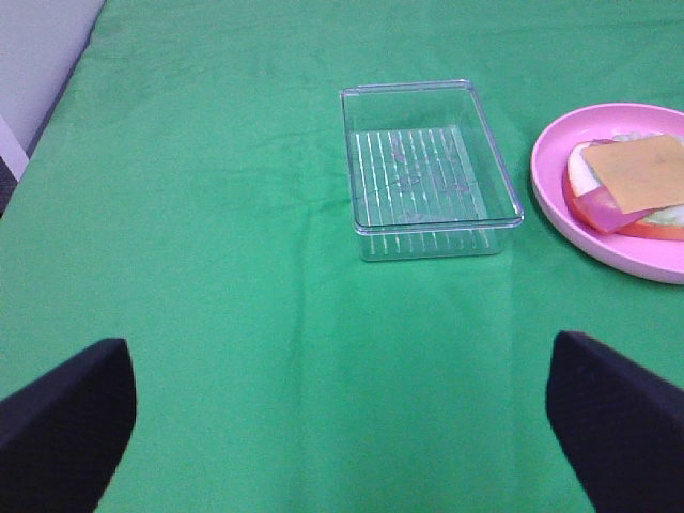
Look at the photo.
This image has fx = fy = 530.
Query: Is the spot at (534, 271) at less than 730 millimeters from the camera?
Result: Yes
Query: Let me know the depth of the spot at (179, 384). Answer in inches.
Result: Depth: 15.0 inches.
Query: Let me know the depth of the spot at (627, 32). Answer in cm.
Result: Its depth is about 68.1 centimeters.
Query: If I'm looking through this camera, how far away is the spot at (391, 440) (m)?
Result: It's 0.352 meters away.
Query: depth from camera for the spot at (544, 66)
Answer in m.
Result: Approximately 0.634 meters.
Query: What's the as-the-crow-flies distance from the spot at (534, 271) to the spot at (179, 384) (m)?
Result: Just about 0.293 meters.
